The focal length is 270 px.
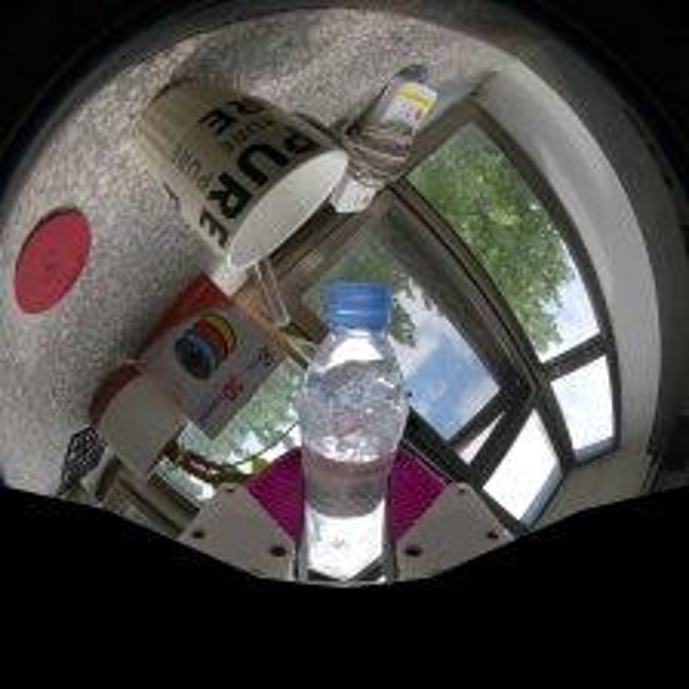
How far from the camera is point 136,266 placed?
21.7 centimetres

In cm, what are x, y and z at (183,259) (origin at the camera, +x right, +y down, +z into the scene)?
(-22.4, -11.6, 31.0)

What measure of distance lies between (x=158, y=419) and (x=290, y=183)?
1.305 feet

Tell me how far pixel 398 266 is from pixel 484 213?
0.393 meters

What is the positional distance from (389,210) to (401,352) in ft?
1.541

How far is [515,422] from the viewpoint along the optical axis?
0.929 metres

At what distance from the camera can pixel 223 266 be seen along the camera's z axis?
0.465m

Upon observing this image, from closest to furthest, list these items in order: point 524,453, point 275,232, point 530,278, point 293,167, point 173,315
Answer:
point 293,167 < point 275,232 < point 173,315 < point 530,278 < point 524,453

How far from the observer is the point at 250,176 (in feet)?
0.293

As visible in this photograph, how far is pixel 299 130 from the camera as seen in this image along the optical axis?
9.5cm

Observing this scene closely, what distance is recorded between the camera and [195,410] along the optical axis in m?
0.398

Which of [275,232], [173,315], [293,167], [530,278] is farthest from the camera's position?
[530,278]

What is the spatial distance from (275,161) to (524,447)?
1.555 metres

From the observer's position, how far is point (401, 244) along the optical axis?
0.840 m

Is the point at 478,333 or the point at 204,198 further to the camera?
the point at 478,333

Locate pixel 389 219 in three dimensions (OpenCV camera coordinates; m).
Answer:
(0.148, -0.414, 0.826)

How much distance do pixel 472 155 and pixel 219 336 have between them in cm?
93.2

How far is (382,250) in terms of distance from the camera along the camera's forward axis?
0.823 meters

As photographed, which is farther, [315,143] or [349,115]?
[349,115]

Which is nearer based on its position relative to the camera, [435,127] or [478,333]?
[435,127]

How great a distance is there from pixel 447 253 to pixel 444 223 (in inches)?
5.38

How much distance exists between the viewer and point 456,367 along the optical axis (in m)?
0.899

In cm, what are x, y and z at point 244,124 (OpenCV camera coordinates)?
(-4.6, -10.2, 8.5)
